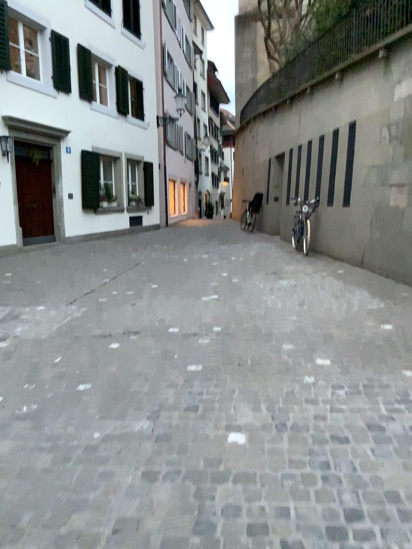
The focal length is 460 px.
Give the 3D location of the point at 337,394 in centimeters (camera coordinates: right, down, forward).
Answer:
(85, 82, 296)

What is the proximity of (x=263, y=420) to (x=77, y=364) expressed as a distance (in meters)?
1.75

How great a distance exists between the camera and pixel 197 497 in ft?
6.47

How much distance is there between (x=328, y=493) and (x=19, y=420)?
185 centimetres

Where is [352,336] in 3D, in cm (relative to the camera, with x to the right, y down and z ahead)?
(133, 62, 413)

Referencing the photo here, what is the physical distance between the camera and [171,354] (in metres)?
3.86

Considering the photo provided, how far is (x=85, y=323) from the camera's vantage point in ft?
16.1

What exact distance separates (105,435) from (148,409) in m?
0.36

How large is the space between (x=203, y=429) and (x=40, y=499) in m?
0.91

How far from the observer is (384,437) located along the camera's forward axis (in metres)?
2.42

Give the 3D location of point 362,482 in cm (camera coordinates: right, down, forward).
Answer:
(70, 96, 204)

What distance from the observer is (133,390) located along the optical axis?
123 inches

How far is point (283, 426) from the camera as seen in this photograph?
2.56m

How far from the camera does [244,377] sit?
3.29 m

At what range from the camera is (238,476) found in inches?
83.3

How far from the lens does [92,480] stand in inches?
83.7
